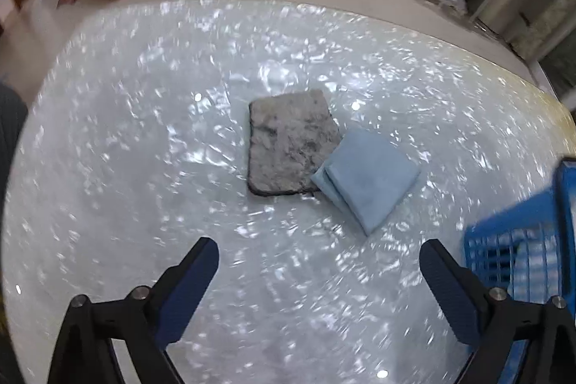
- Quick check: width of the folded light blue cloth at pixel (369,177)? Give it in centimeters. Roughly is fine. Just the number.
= 7
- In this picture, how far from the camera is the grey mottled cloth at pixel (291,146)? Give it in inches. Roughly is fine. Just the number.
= 8
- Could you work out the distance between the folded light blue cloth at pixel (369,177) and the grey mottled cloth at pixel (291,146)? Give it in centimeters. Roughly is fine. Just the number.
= 7
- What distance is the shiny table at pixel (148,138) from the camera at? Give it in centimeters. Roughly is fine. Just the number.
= 19
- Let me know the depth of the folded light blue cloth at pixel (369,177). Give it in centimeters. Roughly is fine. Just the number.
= 21
